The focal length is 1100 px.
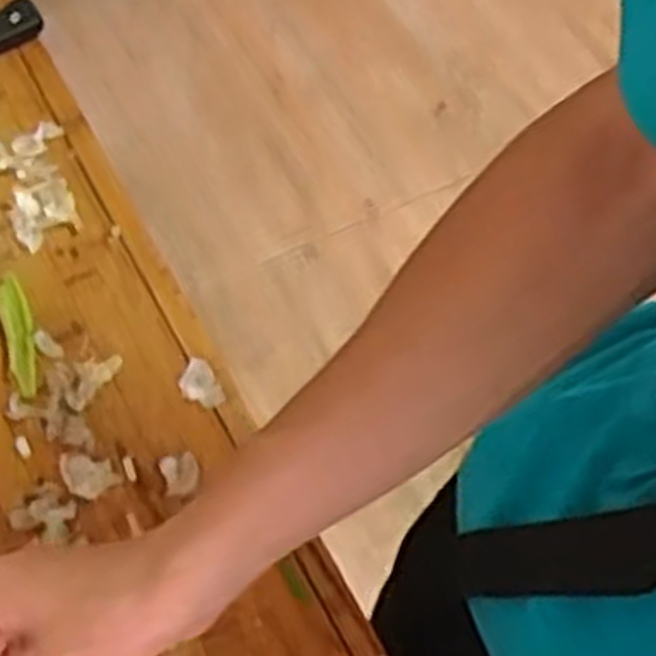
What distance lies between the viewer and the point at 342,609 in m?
0.627

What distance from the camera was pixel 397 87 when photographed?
1.706 metres

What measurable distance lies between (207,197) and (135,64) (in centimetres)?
26.9

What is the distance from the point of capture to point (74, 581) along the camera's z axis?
43.4cm

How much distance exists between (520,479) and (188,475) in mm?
198

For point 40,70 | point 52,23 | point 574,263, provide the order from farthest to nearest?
point 52,23 > point 40,70 > point 574,263

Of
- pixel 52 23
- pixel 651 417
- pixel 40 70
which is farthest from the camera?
pixel 52 23

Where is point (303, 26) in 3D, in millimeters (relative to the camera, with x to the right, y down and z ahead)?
(-40, -489, 1748)

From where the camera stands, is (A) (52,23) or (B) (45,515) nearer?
(B) (45,515)

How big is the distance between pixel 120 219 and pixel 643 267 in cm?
41.0

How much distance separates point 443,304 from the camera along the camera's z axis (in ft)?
1.343

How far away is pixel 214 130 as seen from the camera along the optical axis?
1674 mm

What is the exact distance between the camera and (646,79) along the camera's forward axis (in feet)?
1.194

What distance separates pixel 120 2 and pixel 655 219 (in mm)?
1479

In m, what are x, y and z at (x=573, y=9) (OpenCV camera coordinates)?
(0.379, -0.497, 1.717)

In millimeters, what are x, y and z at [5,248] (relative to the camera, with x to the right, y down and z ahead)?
(-210, -52, 697)

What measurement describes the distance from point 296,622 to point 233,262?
997 millimetres

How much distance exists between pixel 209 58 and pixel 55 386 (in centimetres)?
116.6

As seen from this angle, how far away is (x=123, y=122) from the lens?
5.425 feet

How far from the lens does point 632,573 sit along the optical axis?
1.500ft

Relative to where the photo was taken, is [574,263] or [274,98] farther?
[274,98]

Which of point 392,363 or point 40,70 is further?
point 40,70

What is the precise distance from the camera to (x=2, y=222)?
0.702 metres
